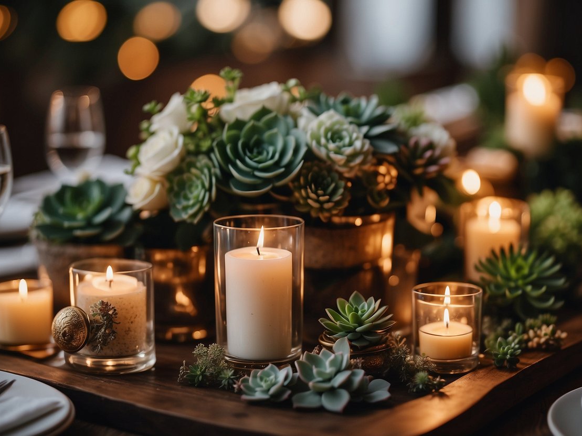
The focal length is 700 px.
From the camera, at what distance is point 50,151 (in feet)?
4.94

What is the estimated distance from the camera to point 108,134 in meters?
3.66

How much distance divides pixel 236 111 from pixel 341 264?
28 cm

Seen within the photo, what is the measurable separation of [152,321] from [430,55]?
621 cm

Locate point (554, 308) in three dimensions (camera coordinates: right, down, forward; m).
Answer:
(0.39, 0.13, 1.04)

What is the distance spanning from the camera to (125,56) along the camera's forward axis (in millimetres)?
3609

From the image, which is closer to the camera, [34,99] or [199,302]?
[199,302]

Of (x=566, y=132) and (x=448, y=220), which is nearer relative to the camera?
(x=448, y=220)

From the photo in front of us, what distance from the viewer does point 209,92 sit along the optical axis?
41.2 inches

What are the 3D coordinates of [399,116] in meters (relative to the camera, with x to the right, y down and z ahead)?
(0.22, -0.20, 1.40)

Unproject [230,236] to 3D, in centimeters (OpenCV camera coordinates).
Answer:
(-8, 2, 90)

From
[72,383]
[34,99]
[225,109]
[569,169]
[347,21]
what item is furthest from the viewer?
[347,21]

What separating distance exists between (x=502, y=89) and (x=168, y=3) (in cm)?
222

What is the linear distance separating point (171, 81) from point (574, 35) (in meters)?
3.91

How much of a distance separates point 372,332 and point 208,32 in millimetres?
3545

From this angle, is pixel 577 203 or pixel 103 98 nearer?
pixel 577 203

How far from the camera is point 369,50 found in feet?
23.4

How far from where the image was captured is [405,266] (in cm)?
115

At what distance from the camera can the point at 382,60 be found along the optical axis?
7397 millimetres

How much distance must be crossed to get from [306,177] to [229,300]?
21 cm

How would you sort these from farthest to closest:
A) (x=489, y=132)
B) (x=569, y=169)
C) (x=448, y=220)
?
(x=489, y=132) > (x=569, y=169) > (x=448, y=220)

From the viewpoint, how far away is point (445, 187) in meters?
1.15

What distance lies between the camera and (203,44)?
418 cm
